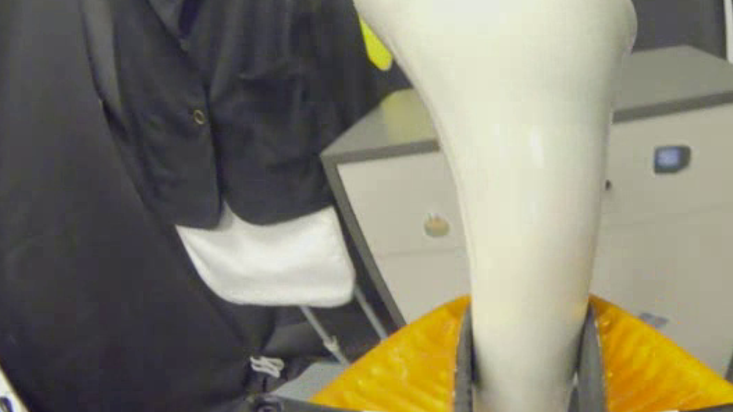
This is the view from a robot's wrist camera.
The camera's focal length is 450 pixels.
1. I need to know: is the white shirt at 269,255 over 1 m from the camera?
no
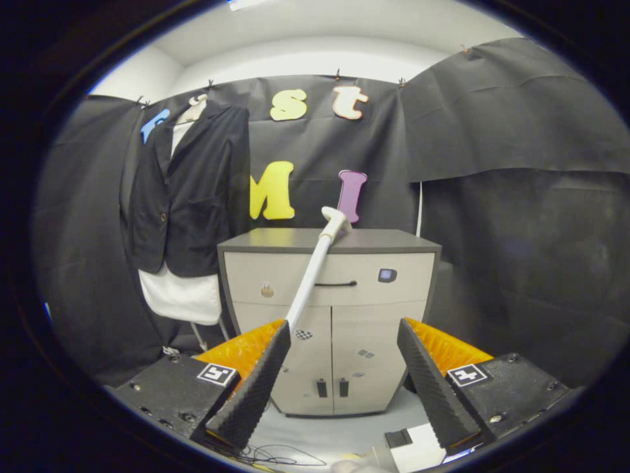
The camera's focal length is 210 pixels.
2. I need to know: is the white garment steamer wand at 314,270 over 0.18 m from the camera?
yes
